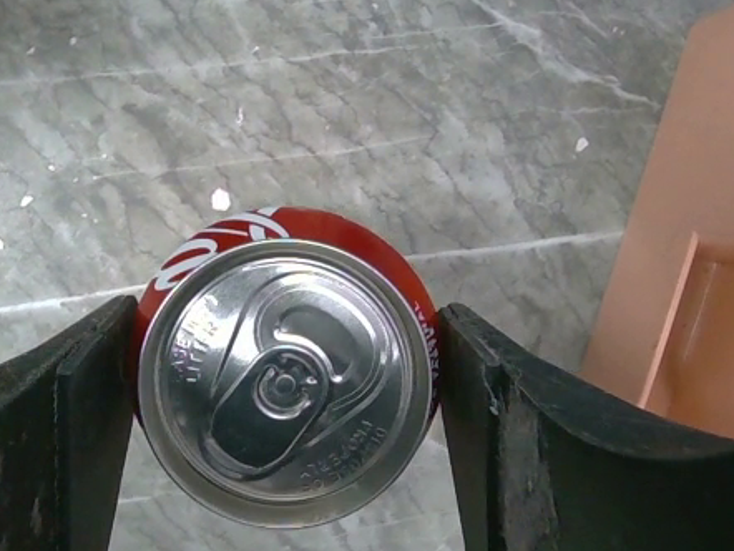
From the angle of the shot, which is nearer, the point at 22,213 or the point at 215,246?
the point at 215,246

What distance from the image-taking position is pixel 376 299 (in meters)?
0.123

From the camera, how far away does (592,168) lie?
0.240m

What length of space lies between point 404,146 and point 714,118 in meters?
0.099

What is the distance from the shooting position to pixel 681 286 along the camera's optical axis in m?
0.204

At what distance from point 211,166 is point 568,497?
0.179 meters

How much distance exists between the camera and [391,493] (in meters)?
0.244

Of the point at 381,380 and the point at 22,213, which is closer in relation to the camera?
the point at 381,380

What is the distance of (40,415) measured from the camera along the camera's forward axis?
82 mm

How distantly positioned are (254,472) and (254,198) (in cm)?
12.6

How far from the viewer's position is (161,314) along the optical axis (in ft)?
0.391

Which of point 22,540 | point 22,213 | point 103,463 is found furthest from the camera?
point 22,213

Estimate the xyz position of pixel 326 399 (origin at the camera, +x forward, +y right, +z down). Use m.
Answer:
(0.122, -0.008, 0.023)

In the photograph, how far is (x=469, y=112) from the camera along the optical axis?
233 millimetres

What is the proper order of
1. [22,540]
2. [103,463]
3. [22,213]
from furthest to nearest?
[22,213]
[103,463]
[22,540]

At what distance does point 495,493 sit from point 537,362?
0.021 meters

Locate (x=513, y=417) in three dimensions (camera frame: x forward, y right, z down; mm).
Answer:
(95, 20, 20)

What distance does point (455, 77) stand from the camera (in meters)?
0.232

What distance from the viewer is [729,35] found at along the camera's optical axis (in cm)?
21.4

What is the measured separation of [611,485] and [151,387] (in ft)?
0.271

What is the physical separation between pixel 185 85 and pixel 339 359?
0.141m

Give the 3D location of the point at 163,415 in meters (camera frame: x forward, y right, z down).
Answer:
(0.120, -0.038, 0.026)
